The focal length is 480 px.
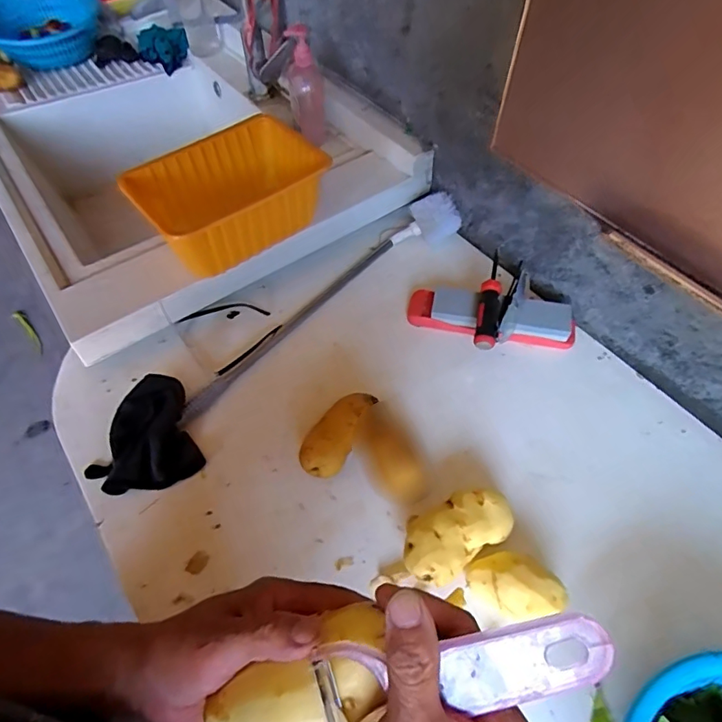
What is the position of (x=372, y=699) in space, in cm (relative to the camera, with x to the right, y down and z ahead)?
(0.6, 17.3, 24.8)

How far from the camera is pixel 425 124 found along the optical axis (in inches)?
30.91

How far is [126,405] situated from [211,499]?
16.5 cm

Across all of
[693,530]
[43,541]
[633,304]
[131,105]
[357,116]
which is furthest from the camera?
[43,541]

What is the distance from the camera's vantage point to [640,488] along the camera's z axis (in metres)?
0.598

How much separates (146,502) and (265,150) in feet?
1.717

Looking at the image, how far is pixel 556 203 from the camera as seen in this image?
0.662m

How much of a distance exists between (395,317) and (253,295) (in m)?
0.231

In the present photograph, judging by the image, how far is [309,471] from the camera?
0.582 m

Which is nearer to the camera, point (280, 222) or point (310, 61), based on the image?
point (280, 222)

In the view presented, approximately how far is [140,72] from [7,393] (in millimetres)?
1150

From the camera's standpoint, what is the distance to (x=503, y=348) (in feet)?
2.302

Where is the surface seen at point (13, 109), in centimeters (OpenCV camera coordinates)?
(-72.4, -52.6, 101.2)

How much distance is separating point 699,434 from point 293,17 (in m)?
0.988

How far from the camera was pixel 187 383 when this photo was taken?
0.692 metres

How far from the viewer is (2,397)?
161.4 centimetres

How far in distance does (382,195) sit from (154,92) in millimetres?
679

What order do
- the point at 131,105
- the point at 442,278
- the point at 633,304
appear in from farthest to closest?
the point at 131,105 → the point at 442,278 → the point at 633,304

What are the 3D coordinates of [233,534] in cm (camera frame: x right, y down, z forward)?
(-15.2, 20.7, 57.7)

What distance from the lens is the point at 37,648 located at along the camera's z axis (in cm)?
30.5

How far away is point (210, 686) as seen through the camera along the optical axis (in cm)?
26.7

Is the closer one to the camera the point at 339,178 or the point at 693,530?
the point at 693,530

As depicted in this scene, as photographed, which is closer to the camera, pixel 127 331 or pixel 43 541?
pixel 127 331
